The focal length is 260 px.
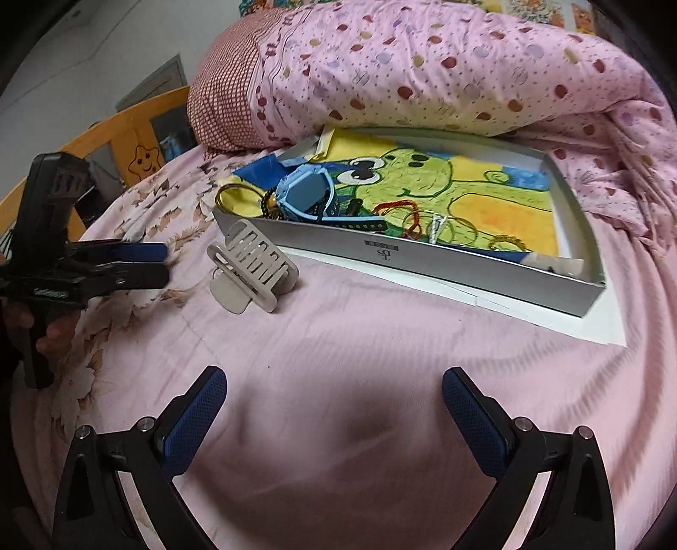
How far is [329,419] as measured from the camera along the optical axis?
119 millimetres

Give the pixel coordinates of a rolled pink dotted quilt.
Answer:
(444, 67)

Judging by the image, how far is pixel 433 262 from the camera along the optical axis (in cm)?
15.8

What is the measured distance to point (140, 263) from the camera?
138 mm

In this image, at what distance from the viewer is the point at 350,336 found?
15.2 centimetres

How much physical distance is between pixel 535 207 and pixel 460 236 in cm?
11.6

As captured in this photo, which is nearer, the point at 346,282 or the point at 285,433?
the point at 285,433

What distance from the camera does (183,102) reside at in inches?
17.75

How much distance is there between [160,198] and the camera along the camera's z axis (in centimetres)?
33.5

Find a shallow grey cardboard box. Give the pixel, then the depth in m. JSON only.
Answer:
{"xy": [423, 258], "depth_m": 0.158}

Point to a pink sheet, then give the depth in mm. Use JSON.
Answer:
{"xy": [381, 338], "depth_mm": 147}

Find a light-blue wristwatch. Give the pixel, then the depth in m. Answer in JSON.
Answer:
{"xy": [305, 194], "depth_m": 0.231}

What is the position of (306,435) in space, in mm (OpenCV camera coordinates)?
(-14, 70, 115)

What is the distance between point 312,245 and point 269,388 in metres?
0.114

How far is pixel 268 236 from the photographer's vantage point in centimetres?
21.6

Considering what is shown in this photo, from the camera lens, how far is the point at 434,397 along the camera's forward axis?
117mm

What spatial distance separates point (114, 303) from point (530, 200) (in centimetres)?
46.5

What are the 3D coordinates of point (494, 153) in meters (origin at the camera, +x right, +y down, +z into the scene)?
(0.212, -0.187, 0.259)

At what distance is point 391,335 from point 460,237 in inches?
4.20

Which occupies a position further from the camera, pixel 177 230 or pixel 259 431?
pixel 177 230

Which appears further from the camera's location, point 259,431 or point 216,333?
point 216,333
